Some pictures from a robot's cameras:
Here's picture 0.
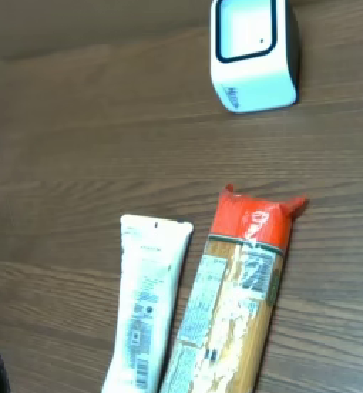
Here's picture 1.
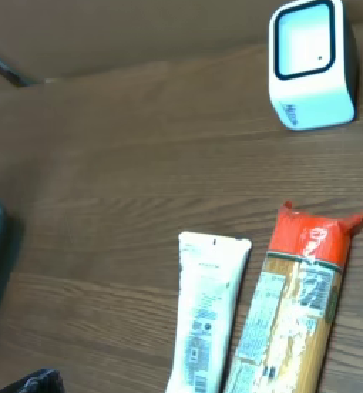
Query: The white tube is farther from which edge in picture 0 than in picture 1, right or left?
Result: Right.
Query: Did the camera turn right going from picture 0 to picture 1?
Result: No.
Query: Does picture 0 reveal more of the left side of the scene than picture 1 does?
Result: No.
